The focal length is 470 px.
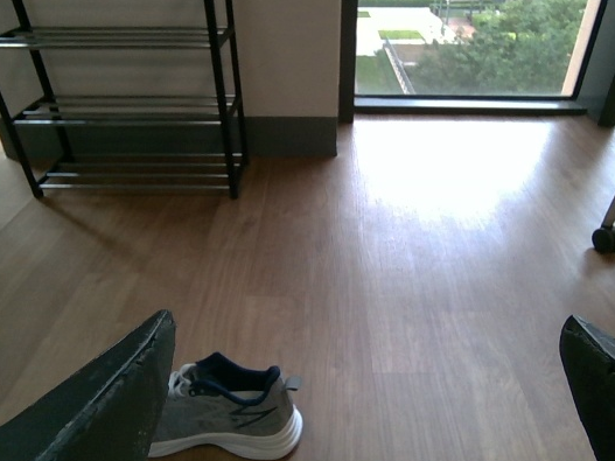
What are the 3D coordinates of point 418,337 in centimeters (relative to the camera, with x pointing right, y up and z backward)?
(18.7, -18.1, -77.6)

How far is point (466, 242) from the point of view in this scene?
1.00m

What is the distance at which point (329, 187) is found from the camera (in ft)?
4.06

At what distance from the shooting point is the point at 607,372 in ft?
0.27

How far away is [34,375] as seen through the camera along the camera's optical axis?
0.73 m

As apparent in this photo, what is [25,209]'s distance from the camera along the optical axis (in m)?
1.17

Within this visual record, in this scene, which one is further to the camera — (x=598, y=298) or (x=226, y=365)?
(x=598, y=298)

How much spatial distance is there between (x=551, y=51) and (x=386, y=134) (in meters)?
0.70

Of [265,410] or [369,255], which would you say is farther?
[369,255]

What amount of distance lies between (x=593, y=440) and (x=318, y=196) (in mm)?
1116

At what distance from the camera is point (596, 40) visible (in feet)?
5.05

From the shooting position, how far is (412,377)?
0.71m

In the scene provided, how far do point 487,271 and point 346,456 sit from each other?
48.4 cm

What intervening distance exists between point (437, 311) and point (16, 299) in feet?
2.54

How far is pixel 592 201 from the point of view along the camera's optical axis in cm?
113.7

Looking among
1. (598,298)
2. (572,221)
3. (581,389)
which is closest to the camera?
(581,389)

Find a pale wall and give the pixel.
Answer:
[291,19]

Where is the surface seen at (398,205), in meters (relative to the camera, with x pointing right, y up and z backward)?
(0.226, 0.061, -1.143)
